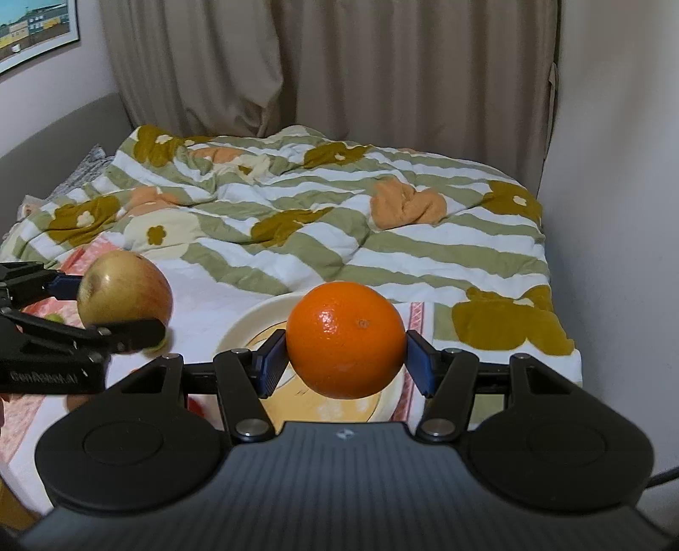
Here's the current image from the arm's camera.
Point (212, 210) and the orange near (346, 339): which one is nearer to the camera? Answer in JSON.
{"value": "orange near (346, 339)"}
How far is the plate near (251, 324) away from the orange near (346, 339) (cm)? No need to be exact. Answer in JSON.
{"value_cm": 26}
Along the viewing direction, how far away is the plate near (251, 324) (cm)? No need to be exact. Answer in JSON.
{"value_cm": 35}
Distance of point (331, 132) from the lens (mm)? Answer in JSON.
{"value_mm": 1368}
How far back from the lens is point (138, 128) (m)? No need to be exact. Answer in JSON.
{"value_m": 1.05}
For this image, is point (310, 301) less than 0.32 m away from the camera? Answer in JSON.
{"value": true}
